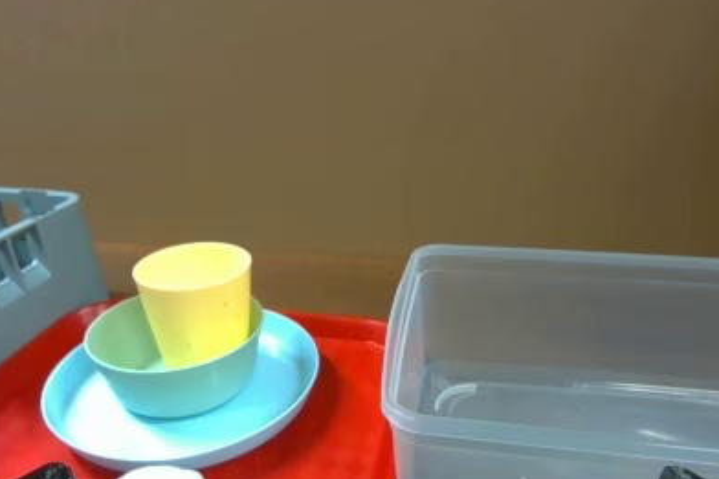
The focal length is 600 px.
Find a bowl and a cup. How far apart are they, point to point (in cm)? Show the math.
Bowl: at (164, 393), depth ≈ 36.2 cm
Cup: at (193, 278), depth ≈ 39.0 cm
Offset across the image ≈ 7.1 cm
Depth offset = 39.0 - 36.2 = 2.8 cm
Total distance = √(offset across the image² + depth offset²) = √(7.1² + 2.8²) = 7.6 cm
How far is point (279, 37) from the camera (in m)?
0.561
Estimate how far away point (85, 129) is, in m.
0.641
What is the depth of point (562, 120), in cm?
54.6
